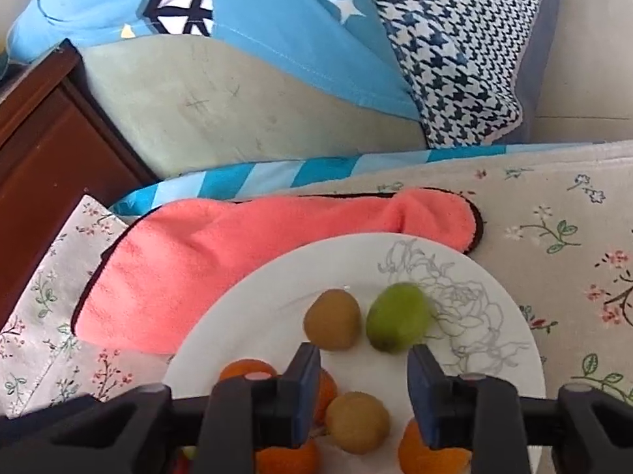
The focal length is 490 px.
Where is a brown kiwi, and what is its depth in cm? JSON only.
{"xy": [358, 422], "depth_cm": 19.1}
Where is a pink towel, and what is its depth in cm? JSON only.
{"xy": [249, 253], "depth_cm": 30.1}
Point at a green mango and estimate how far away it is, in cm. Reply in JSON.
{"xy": [399, 316], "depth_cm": 21.7}
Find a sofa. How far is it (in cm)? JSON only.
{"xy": [249, 103], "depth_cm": 37.4}
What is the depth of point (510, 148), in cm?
30.5
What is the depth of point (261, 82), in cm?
34.8
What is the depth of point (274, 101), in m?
0.360
